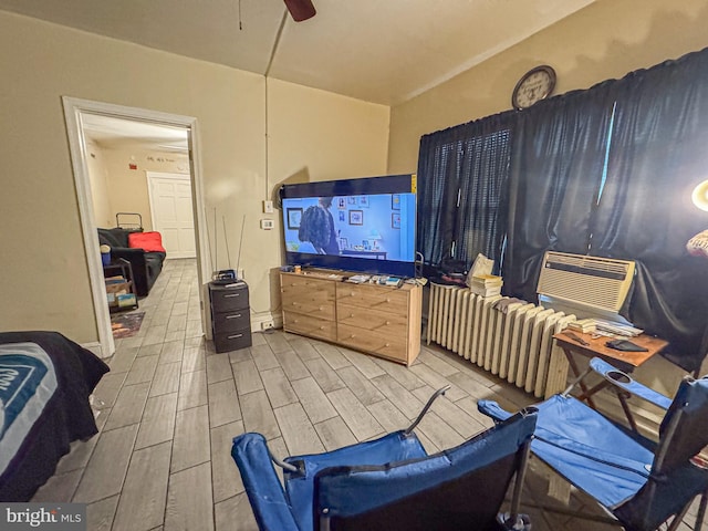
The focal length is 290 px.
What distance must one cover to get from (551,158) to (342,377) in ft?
7.27

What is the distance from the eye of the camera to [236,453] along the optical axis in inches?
32.0

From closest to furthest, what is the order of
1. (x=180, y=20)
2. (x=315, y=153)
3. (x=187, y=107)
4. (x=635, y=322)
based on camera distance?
1. (x=635, y=322)
2. (x=180, y=20)
3. (x=187, y=107)
4. (x=315, y=153)

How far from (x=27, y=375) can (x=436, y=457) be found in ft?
5.91

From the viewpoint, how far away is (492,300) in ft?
7.41

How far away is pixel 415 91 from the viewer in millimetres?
3107

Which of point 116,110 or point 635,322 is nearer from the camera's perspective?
point 635,322

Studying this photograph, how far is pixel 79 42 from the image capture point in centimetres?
219

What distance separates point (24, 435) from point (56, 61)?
257 centimetres

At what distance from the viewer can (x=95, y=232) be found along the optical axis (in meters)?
2.47

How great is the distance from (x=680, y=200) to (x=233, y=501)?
2.64 meters

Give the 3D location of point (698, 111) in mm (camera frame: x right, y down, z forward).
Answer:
(1678, -751, 1413)

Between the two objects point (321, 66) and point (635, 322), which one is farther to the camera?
point (321, 66)

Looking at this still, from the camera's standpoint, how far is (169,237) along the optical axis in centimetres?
723

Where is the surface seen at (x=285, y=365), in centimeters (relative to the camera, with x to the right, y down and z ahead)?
(-59, 87, 253)

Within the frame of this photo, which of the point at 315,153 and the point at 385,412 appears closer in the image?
the point at 385,412

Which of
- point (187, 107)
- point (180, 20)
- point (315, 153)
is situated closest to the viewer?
point (180, 20)

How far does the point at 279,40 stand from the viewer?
225 cm

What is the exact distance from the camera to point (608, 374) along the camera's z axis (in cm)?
128

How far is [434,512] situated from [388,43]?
280 centimetres

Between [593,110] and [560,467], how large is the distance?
1967 mm

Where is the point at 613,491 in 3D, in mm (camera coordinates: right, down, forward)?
(913, 796, 1021)

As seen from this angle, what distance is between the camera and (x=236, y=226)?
298cm
